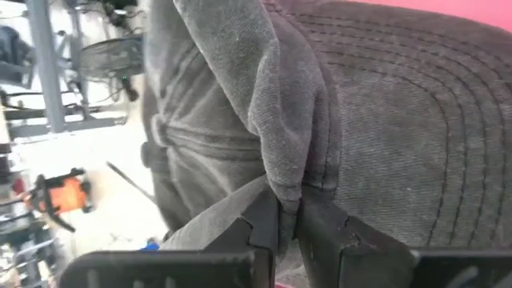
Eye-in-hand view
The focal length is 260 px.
Input: In this picture, the dark hat near (x=376, y=127) is left of the gripper or right? Answer in JSON.
Output: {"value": "right"}
Input: Please tell me how far I should go up or down in the end effector's frame to center on the dark hat near (x=376, y=127). Give it in centimeters. Answer in JSON. Positive means up.
Output: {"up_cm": 2.8}
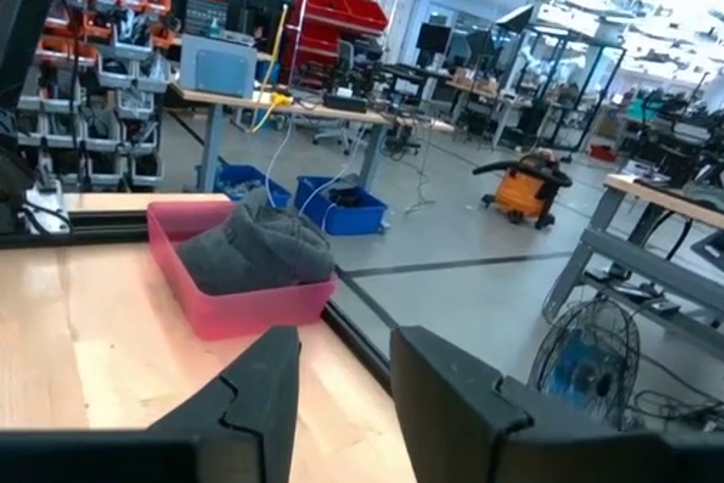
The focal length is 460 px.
Input: In this picture, the pink tray near (x=247, y=303) is left of the gripper or right? Answer in JSON.
Output: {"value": "left"}
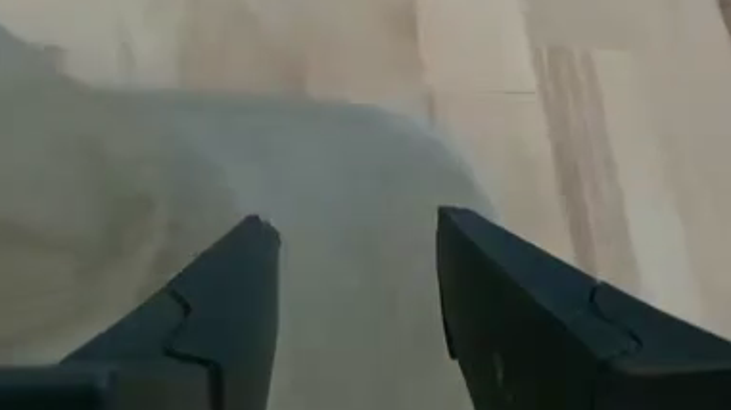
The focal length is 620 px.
Input: In this picture, the cloth near (x=60, y=228) is left of the gripper or right? Answer in JSON.
Output: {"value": "left"}
